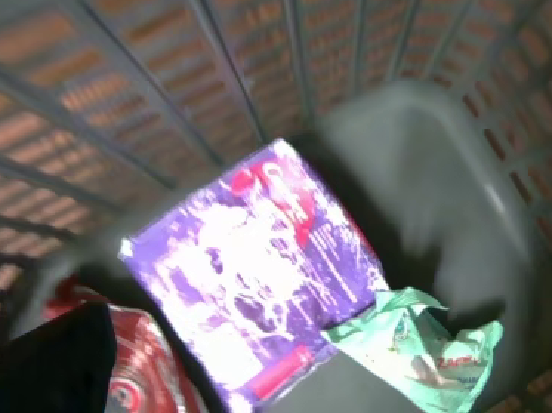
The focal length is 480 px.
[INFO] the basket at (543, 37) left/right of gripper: right
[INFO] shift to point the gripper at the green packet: right by 3.2 centimeters, down by 14.9 centimeters
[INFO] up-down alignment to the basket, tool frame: up by 1.9 centimeters
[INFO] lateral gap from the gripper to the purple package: left by 5.0 centimeters
